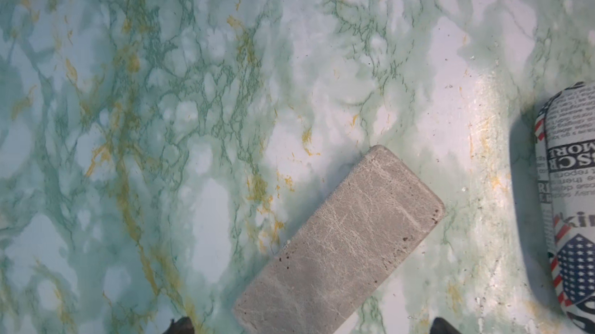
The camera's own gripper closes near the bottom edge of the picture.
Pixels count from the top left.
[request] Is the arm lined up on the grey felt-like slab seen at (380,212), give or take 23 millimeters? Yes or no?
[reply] no
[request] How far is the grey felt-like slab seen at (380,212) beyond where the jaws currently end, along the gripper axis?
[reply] 8.1 centimeters
